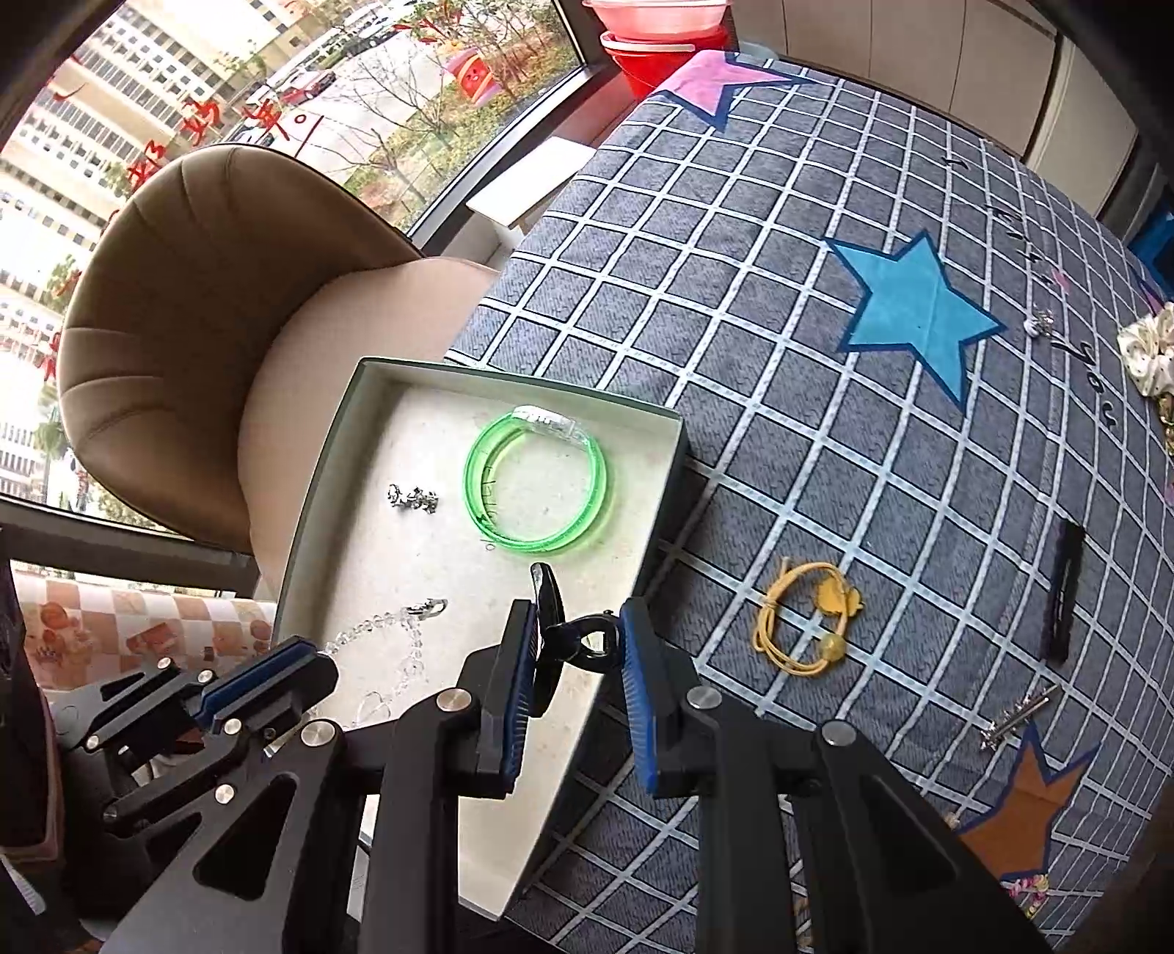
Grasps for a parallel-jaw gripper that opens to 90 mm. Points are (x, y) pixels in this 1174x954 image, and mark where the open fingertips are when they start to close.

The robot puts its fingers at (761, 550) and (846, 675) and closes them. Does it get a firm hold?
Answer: Yes

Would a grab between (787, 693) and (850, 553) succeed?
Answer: Yes

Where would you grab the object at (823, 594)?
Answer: [[780, 692], [832, 543]]

